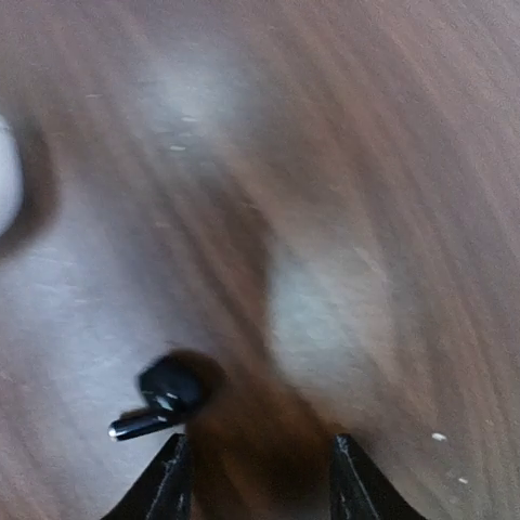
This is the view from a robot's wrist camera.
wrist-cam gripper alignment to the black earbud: Left 2.2cm, up 1.9cm.
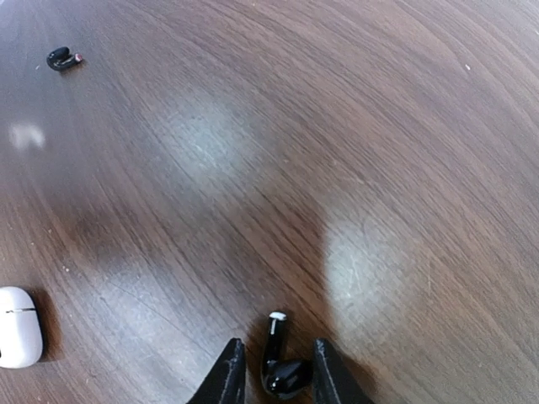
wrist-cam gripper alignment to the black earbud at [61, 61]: Left 15.1cm, up 11.8cm.
